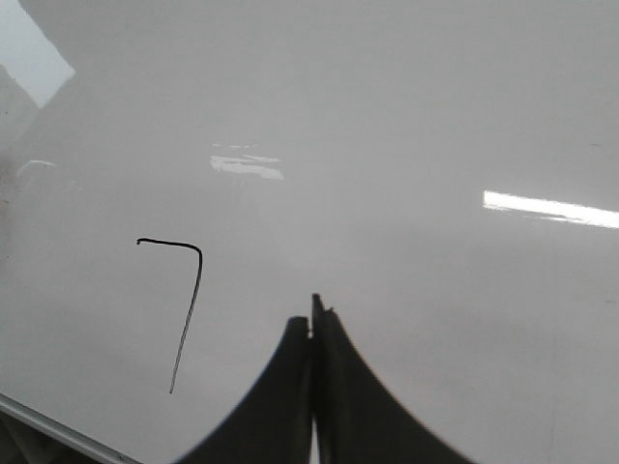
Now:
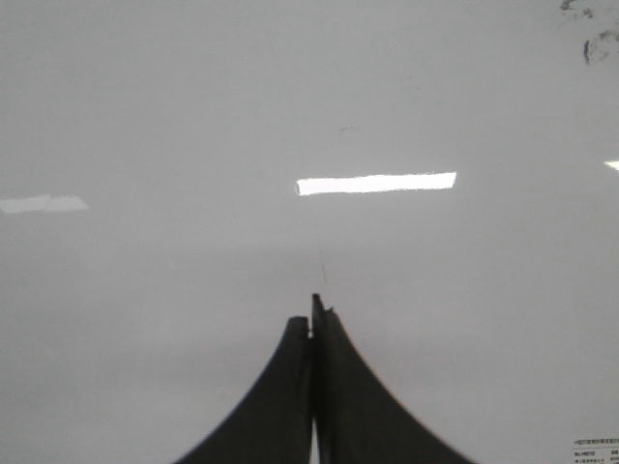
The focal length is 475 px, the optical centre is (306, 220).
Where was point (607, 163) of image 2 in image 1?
out of view
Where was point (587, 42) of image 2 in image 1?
out of view
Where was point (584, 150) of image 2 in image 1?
out of view
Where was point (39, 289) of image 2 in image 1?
hidden
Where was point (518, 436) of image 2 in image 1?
out of view
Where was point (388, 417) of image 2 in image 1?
on the gripper
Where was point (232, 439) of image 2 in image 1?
on the gripper
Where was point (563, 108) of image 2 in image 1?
out of view
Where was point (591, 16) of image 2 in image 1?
out of view
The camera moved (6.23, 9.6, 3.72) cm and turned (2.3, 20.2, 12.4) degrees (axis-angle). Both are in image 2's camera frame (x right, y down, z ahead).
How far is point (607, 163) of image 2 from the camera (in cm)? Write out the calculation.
Same point in image 1: out of view, so can't triangulate
Depth ≈ 30.3 cm
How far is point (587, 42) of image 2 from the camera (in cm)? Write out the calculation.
Same point in image 1: out of view, so can't triangulate
Depth ≈ 31.3 cm
